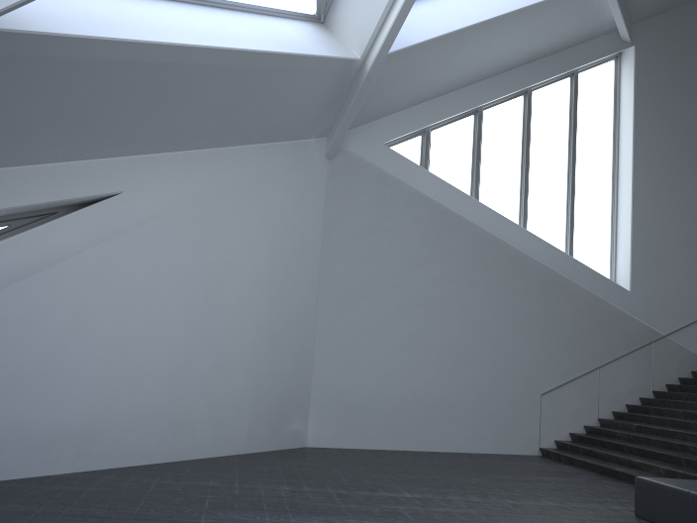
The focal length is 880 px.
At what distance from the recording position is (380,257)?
57.9ft

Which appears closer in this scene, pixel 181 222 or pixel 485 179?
pixel 181 222

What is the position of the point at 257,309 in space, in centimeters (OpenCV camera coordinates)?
(-154, 81, 1497)

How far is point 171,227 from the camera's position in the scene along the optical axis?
12672 mm

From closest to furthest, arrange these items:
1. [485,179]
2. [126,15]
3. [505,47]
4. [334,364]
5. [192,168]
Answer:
[126,15]
[192,168]
[334,364]
[505,47]
[485,179]

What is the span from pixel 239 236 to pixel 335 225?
333 centimetres

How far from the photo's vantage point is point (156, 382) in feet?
40.8

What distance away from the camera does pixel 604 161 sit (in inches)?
823

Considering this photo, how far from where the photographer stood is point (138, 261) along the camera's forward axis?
12.0 meters

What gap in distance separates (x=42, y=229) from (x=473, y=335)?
10261mm

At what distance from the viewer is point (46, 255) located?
34.3 feet

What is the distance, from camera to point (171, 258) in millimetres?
12689

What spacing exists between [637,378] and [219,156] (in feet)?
37.0

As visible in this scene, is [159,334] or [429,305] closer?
[159,334]

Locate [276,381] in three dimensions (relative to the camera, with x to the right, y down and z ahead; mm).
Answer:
(-1272, 2124, 15610)

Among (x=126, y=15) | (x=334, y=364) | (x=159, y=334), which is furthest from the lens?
(x=334, y=364)

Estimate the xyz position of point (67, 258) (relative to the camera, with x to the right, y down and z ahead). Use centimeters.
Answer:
(-345, -4, 1074)

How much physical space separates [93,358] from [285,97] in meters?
5.56

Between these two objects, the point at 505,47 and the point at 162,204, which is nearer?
the point at 162,204

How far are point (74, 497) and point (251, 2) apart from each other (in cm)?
799

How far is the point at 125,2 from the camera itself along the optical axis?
1081cm

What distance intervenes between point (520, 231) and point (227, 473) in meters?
9.57

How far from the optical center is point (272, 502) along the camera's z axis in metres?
9.77
